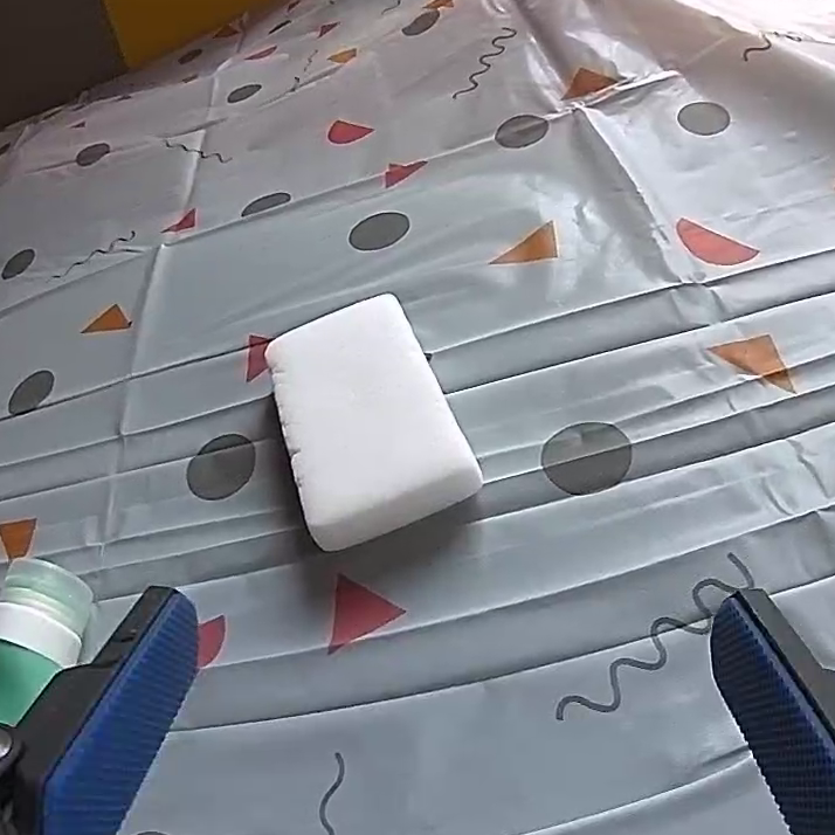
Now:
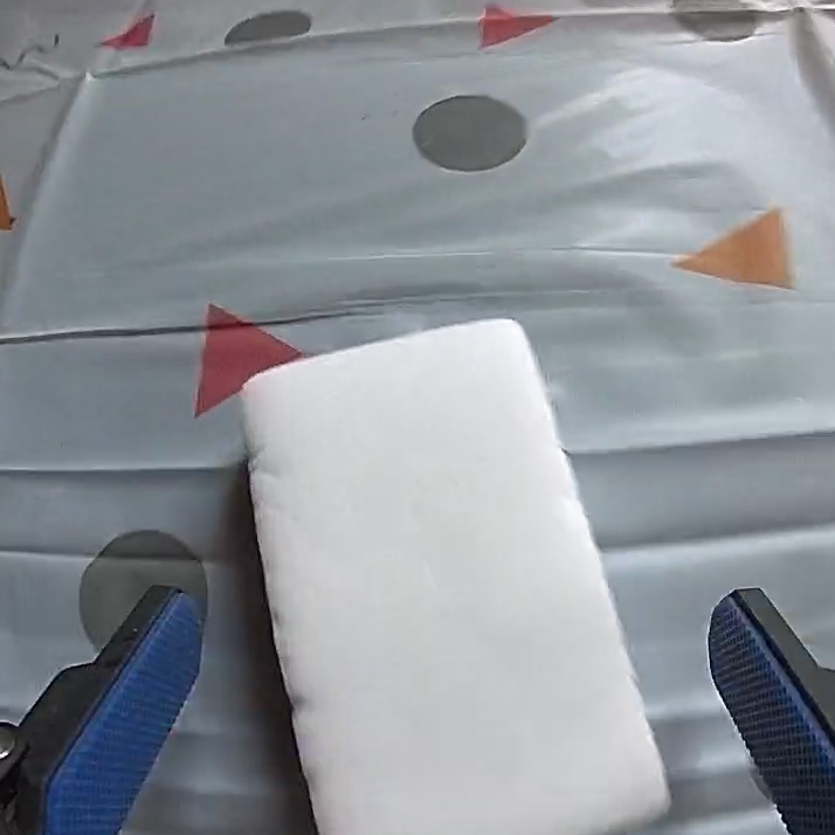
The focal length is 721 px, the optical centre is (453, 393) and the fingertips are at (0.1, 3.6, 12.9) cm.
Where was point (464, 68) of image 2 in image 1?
[376, 201]
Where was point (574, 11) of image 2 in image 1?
[438, 154]
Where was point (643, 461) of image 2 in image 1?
[472, 350]
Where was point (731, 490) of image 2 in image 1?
[521, 352]
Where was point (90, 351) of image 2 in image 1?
[186, 370]
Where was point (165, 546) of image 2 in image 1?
[234, 440]
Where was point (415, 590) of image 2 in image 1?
[344, 397]
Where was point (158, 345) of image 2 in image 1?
[223, 359]
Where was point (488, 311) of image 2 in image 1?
[381, 296]
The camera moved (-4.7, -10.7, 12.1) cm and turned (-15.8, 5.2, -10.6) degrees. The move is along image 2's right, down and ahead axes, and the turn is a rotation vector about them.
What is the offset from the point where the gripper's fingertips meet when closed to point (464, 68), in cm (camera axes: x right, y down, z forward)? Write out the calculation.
Match in image 1: (376, 201)
Lens distortion: too large to triangulate
Estimated depth: about 20.0 cm
Right of the camera: about 0.4 cm
Down from the camera: about -9.7 cm
Offset = (right, down, depth) - fingertips = (0.4, -9.7, 20.0) - (0.1, 3.6, 12.9) = (0.3, -13.3, 7.1) cm
Between the fingers? no
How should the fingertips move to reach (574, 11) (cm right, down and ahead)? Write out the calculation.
Match in image 1: (438, 154)
Lens distortion: too large to triangulate
Estimated depth: about 20.9 cm
Right of the camera: about 4.0 cm
Down from the camera: about -12.5 cm
Offset = (right, down, depth) - fingertips = (4.0, -12.5, 20.9) - (0.1, 3.6, 12.9) = (3.9, -16.1, 8.0) cm
Between the fingers? no
